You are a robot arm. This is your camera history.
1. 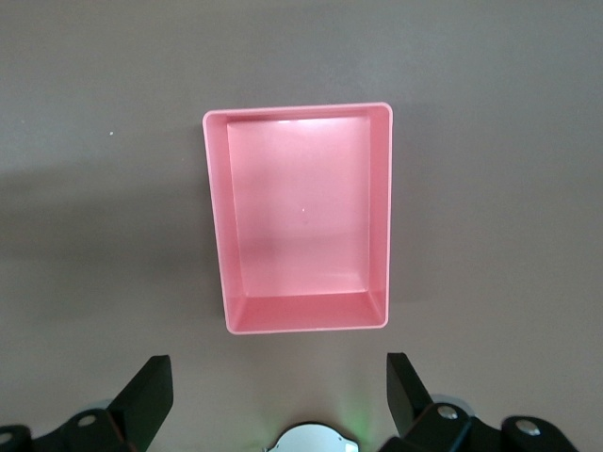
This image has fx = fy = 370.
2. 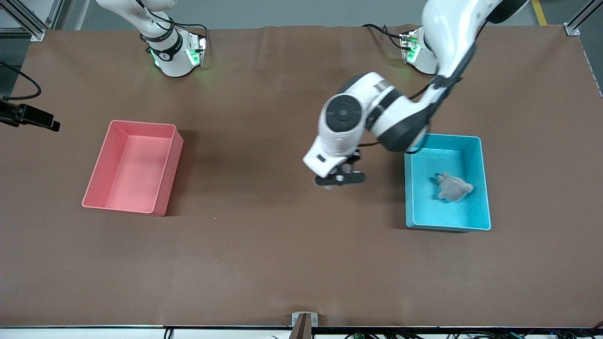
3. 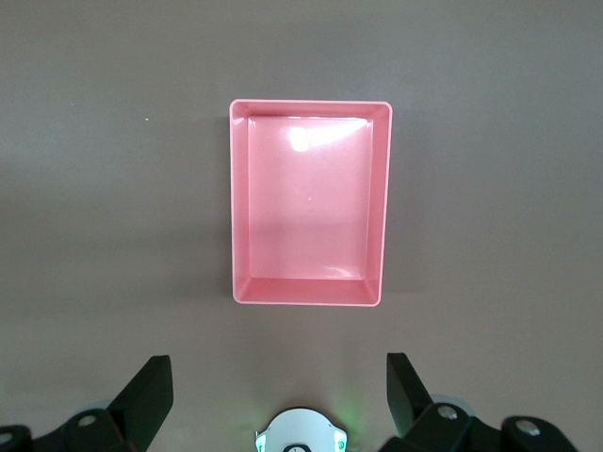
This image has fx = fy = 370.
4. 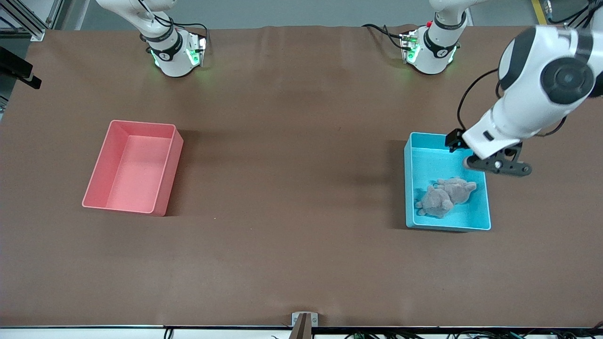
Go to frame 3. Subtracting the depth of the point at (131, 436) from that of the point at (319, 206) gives 54.7 centimetres.
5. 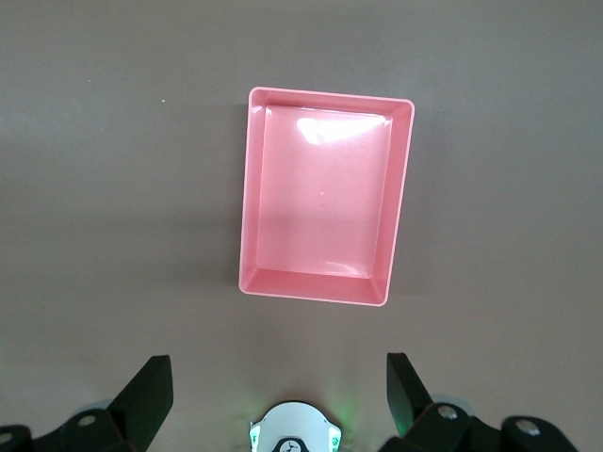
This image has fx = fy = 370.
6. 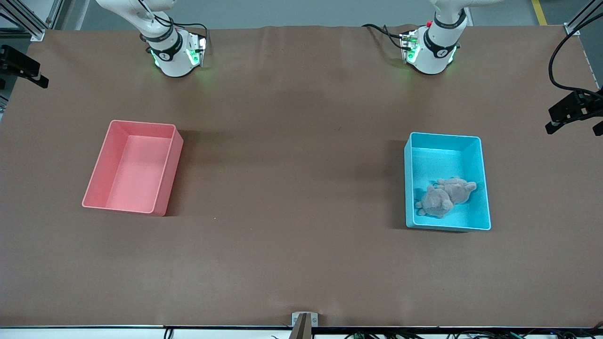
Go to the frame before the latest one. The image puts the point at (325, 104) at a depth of 58.5 centimetres.
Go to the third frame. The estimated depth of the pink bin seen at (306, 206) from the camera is 66.4 centimetres.
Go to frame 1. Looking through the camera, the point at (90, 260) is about 61.4 centimetres away.
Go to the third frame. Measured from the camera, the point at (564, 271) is 67.7 centimetres away.
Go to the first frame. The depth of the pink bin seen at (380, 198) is 53.2 centimetres.
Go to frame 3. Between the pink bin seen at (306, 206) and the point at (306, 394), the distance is 38.6 centimetres.
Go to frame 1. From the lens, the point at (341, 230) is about 60.4 centimetres away.
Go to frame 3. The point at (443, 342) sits 71.0 centimetres from the camera.
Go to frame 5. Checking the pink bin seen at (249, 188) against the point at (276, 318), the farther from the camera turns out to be the point at (276, 318).
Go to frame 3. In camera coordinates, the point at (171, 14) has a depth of 60.5 centimetres.
